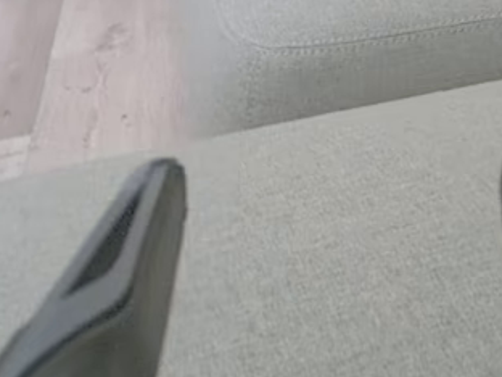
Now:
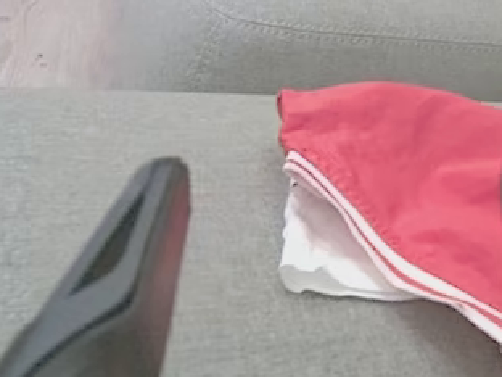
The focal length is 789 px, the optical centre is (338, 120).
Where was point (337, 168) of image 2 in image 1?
moved
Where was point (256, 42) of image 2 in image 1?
[295, 66]
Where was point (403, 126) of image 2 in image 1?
moved
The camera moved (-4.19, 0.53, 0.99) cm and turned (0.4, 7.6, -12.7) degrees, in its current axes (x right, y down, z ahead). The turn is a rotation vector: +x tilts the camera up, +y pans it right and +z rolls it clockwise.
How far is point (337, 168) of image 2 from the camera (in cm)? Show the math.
In image 1: it moved, so can't triangulate
Depth ≈ 28.9 cm
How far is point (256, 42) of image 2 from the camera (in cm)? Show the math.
In image 1: (295, 66)
Lens distortion: small
Without the rotation = (295, 66) rotated by (-0.4, -7.6, 12.7) degrees = (202, 51)
Parallax in x = 202 - 256 = -54 px
Pixels from centre = 202 - 338 = -136 px
Depth = (focal length × move right - pixels from centre × move ahead) / parallax = (789 × (-4.19) - (-136) × 0.99) / (-54) = (-3305.91 - (-134.64)) / (-54) = -3171.27 / (-54) = 58.7 cm
